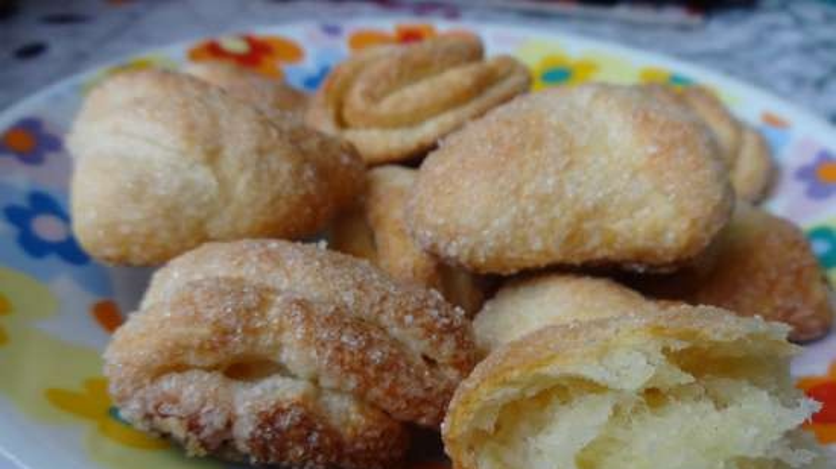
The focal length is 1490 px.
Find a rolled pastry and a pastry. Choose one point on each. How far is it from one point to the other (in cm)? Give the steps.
Rolled pastry: at (412, 94), depth ≈ 33.5 cm
Pastry: at (288, 355), depth ≈ 26.5 cm
Gap in the image plane ≈ 5.7 cm
Depth gap = 33.5 - 26.5 = 7.0 cm
Total distance = √(gap in the image plane² + depth gap²) = √(5.7² + 7.0²) = 9.0 cm
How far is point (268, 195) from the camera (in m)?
0.30
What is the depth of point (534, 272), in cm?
30.1
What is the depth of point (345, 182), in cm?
31.4
